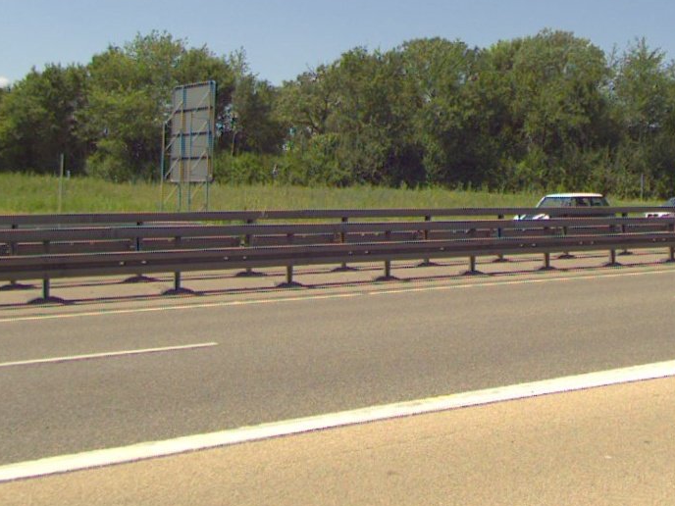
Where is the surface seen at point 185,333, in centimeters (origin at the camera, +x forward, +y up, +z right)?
(940, -74, -146)

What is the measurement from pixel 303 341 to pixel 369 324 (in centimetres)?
138

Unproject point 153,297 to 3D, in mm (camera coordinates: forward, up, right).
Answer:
(12988, -558, -2448)

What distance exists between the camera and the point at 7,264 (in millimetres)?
12877

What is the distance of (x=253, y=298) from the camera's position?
12570 millimetres

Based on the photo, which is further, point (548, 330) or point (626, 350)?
point (548, 330)

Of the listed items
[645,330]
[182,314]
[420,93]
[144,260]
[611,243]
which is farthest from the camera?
[420,93]

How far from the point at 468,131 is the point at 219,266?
63523 millimetres

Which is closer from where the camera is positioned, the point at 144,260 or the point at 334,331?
the point at 334,331

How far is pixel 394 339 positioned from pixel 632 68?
74.3m

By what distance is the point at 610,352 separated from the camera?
781cm

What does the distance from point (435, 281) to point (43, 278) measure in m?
5.67

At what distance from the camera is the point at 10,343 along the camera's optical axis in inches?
353

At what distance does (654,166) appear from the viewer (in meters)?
79.2

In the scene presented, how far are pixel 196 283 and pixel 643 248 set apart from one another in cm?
1112

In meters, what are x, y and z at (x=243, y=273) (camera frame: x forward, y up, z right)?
(15.67, -0.30, -1.51)

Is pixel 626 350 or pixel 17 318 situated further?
pixel 17 318

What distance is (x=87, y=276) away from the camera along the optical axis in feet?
48.8

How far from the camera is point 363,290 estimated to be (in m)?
13.5

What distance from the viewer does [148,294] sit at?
530 inches

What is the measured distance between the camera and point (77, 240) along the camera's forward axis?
50.5 ft

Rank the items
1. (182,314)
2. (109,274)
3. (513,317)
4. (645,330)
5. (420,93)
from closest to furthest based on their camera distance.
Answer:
1. (645,330)
2. (513,317)
3. (182,314)
4. (109,274)
5. (420,93)

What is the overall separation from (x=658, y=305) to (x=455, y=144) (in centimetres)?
6795
